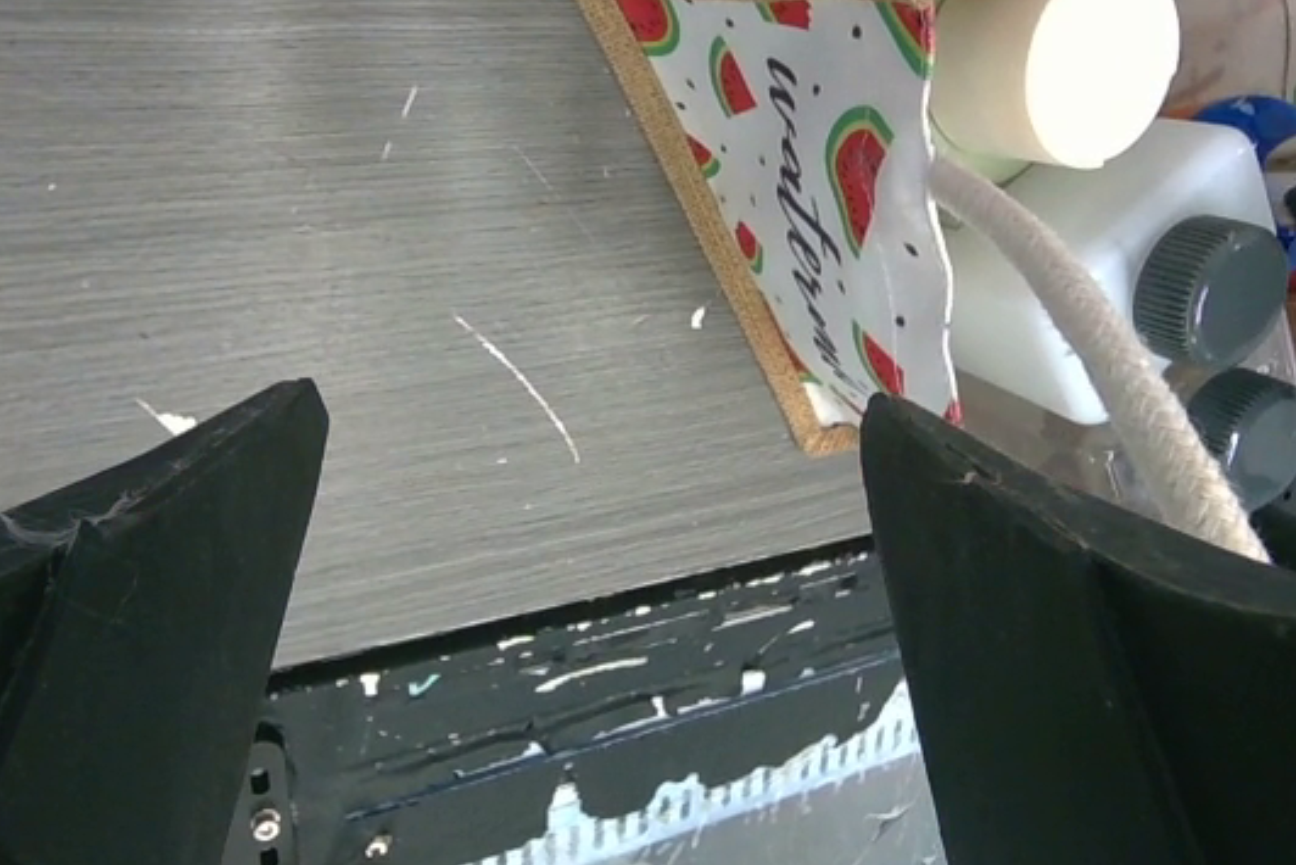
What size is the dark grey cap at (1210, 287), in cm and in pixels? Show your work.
Physical span: about 3.3 cm
Edges: (1194, 364), (1225, 221)
Span in pixels = sqrt((1225 - 1194)^2 + (364 - 221)^2) = 146 px
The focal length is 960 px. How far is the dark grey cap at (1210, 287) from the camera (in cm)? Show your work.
Distance from the camera = focal length * physical span / span in pixels = 960 * 3.3 / 146 = 21.7 cm
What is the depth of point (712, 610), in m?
0.42
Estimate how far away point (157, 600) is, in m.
0.09
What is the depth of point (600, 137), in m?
0.34
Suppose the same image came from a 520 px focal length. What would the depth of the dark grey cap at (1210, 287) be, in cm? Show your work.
Distance from the camera = focal length * physical span / span in pixels = 520 * 3.3 / 146 = 11.8 cm
